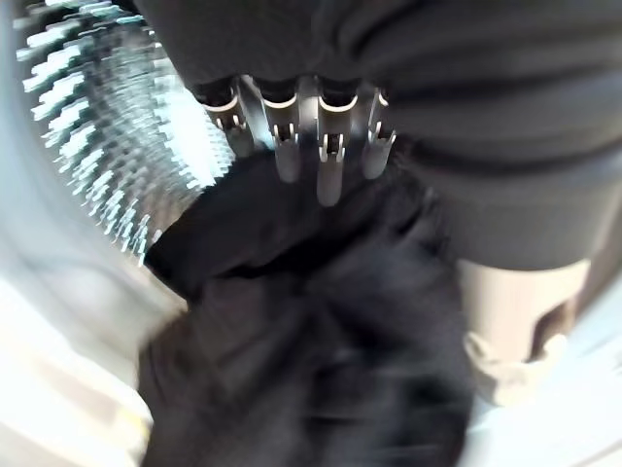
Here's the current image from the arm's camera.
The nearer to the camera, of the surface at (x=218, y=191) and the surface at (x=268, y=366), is the surface at (x=268, y=366).
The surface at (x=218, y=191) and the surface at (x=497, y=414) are 19.4 centimeters apart.
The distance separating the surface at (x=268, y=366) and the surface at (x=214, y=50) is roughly 12.7 centimeters.
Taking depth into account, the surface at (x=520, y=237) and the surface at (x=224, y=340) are 14.0 centimeters apart.
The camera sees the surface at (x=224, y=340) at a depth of 15.8 centimeters.
